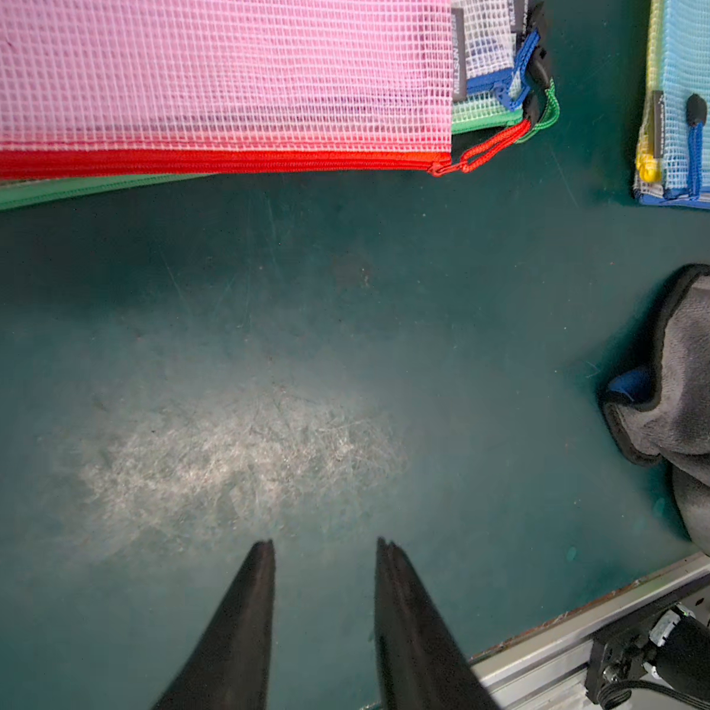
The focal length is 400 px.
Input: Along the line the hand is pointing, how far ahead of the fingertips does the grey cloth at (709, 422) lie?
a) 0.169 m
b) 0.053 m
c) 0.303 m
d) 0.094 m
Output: a
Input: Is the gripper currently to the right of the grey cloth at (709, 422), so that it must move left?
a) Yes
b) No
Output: b
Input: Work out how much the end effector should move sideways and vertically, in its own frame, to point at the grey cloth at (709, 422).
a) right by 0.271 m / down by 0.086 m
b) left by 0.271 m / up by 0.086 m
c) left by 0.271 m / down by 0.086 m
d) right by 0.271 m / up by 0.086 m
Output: a
